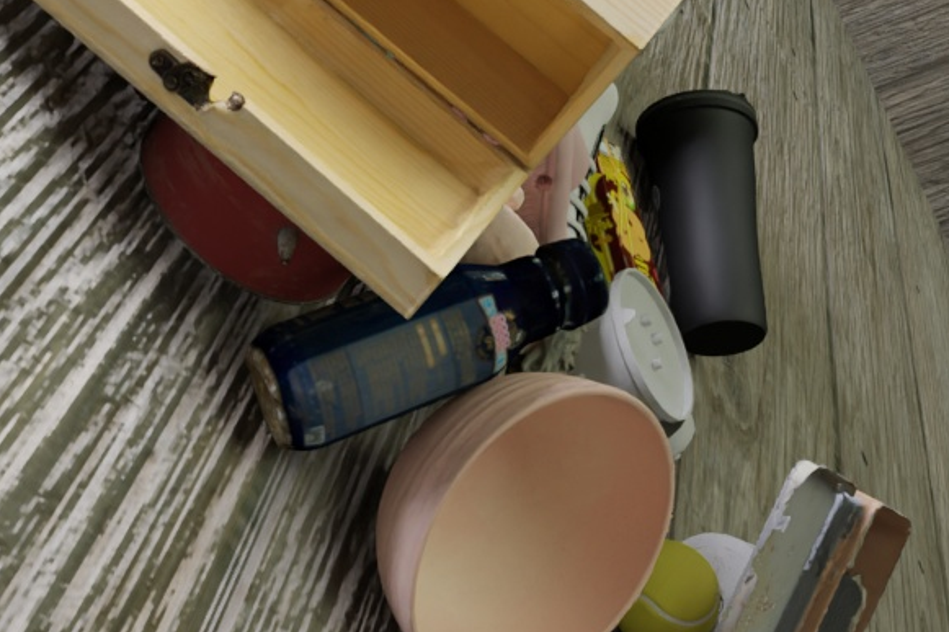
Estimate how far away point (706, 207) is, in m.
1.20
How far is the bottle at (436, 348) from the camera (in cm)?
65.6
